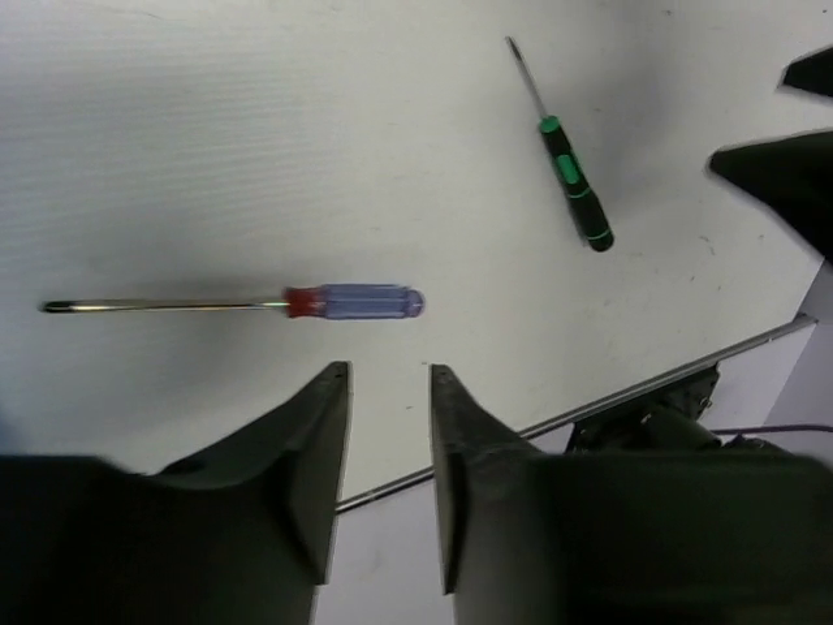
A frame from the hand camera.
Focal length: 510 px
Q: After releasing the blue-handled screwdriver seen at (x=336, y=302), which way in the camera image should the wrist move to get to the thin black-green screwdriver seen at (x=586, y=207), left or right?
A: Right
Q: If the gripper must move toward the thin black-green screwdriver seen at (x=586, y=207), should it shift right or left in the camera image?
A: Right
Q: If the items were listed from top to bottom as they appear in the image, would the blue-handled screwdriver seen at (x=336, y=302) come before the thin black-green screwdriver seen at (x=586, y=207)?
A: No
